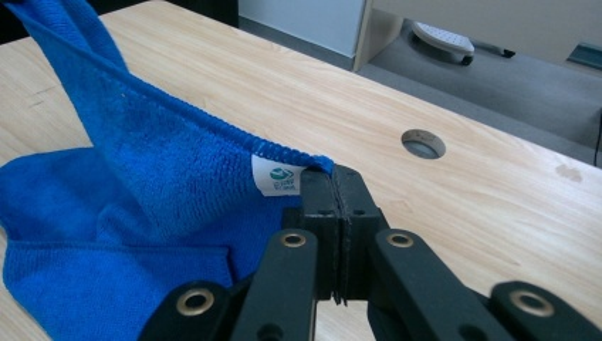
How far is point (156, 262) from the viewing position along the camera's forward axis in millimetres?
222

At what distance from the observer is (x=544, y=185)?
316 mm

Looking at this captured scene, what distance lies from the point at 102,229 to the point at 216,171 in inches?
6.76

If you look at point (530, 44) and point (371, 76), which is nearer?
point (530, 44)

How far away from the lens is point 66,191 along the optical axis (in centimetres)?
26.7

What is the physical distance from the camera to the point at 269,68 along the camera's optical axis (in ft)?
1.42

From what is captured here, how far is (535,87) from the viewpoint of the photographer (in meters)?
1.60

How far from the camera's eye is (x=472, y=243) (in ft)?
0.86

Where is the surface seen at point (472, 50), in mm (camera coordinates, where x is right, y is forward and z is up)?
(914, 1631, 637)

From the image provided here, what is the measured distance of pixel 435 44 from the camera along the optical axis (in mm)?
1711

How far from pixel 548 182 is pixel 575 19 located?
3.545ft

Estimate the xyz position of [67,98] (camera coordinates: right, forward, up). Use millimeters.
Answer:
(-272, 357, 83)

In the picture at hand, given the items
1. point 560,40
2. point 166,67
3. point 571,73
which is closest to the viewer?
point 166,67

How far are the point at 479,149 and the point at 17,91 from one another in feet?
1.77

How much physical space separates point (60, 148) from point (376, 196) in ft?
1.03

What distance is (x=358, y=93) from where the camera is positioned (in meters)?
0.41

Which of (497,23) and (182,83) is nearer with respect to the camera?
(182,83)

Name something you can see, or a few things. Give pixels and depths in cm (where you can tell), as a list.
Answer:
- cloth (135,198)
- small white label (277,175): 11.7 cm
